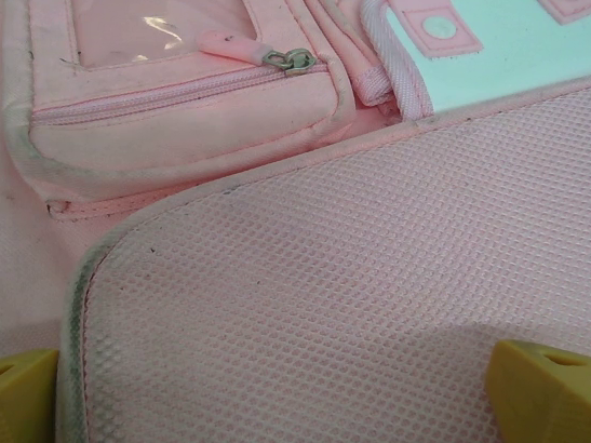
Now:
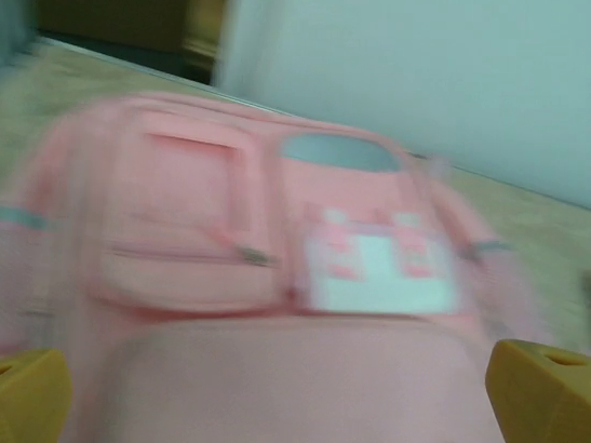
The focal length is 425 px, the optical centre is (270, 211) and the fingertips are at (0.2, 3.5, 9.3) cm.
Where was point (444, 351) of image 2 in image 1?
out of view
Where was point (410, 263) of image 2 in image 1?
out of view
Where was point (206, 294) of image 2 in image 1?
[226, 138]
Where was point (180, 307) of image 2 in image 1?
[187, 170]
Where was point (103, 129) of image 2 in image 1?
out of view
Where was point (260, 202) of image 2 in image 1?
out of view
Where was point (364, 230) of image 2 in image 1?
out of view
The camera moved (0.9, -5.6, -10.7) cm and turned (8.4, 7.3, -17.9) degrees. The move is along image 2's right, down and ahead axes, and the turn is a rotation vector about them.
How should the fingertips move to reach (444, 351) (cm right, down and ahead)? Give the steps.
In image 1: out of view, so can't triangulate
Estimated depth ~ 25.4 cm
Right of the camera = (x - centre x) * depth / focal length = (444 - 270) * 25.4 / 425 = 10.4 cm
Down from the camera = (y - centre y) * depth / focal length = (351 - 211) * 25.4 / 425 = 8.4 cm
From the fingertips = (right, down, depth) - fingertips = (10.4, 8.4, 25.4) - (0.2, 3.5, 9.3) = (10.2, 4.9, 16.1) cm
Between the fingers? no
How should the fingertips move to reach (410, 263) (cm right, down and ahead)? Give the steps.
In image 1: out of view, so can't triangulate
Estimated depth ~ 29.0 cm
Right of the camera = (x - centre x) * depth / focal length = (410 - 270) * 29.0 / 425 = 9.6 cm
Down from the camera = (y - centre y) * depth / focal length = (263 - 211) * 29.0 / 425 = 3.5 cm
From the fingertips = (right, down, depth) - fingertips = (9.6, 3.5, 29.0) - (0.2, 3.5, 9.3) = (9.4, 0.0, 19.7) cm
Between the fingers? no
